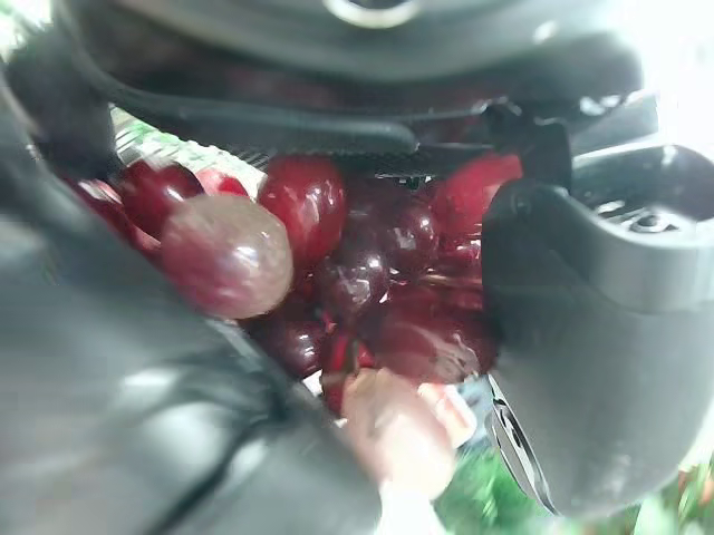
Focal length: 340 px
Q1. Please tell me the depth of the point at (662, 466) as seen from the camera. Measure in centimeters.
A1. about 6.6 cm

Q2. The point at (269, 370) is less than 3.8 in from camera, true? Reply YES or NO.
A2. YES

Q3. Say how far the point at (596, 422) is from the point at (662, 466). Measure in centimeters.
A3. about 1.5 cm

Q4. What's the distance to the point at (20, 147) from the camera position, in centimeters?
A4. about 7.2 cm

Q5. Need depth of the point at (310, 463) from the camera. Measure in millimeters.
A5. about 82 mm

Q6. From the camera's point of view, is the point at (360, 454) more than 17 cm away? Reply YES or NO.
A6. NO

